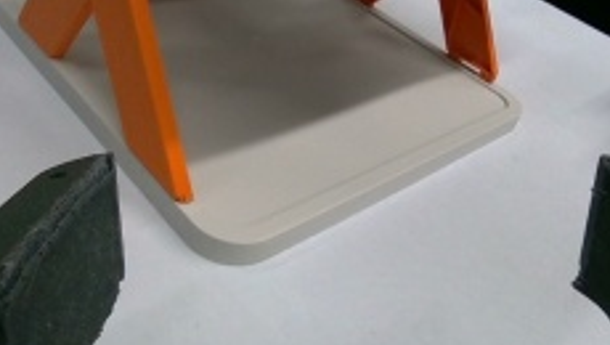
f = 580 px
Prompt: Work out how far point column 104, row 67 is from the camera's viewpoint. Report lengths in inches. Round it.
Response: 11 inches

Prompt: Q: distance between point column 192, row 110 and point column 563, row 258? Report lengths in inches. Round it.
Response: 7 inches

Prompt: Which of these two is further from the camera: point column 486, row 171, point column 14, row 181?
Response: Point column 486, row 171

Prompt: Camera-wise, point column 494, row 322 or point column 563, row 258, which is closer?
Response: Point column 494, row 322

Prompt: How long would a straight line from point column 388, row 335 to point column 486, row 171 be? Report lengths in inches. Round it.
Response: 5 inches

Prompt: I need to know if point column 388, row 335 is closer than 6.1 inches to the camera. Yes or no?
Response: No

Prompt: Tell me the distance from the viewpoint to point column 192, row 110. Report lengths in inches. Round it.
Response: 11 inches

